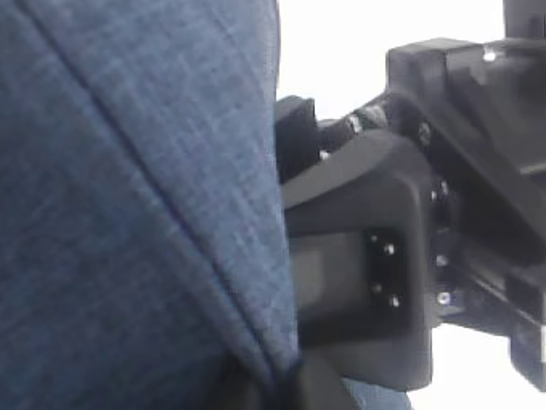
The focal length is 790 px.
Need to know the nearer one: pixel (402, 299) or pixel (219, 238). pixel (219, 238)
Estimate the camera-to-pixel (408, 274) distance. about 17.4 centimeters
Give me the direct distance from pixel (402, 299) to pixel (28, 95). about 10.9 centimeters
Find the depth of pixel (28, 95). about 9.0 centimeters
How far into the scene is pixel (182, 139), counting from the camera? about 9.5 centimeters
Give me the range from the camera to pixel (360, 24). about 47.3 centimeters
